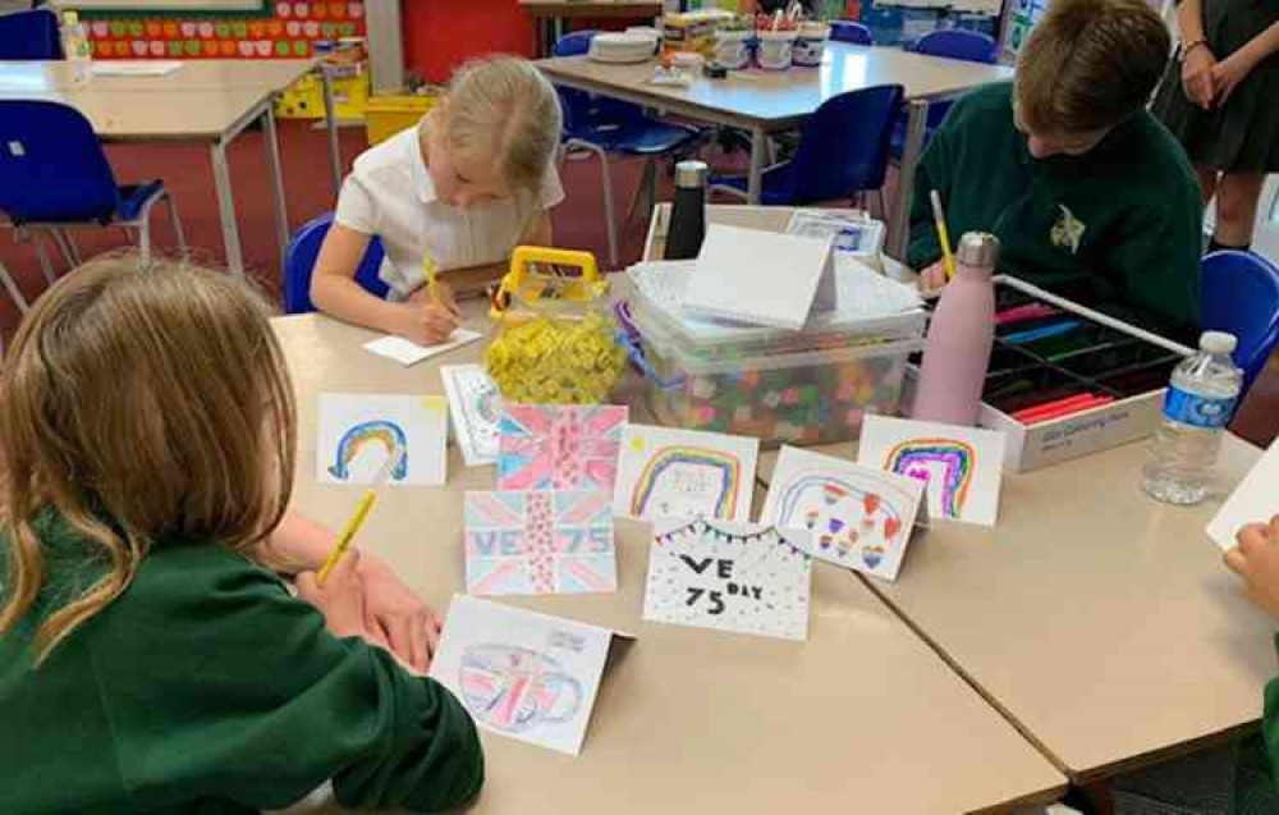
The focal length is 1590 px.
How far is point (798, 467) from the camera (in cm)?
173.2
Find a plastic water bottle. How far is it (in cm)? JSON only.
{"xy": [1193, 421], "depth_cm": 176.6}
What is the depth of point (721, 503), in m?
1.729
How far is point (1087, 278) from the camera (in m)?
2.338
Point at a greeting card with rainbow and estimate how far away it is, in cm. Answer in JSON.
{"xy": [940, 463], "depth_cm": 177.4}
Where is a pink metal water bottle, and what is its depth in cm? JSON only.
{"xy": [961, 337], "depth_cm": 179.6}
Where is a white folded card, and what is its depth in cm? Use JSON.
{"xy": [761, 278], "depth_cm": 178.7}
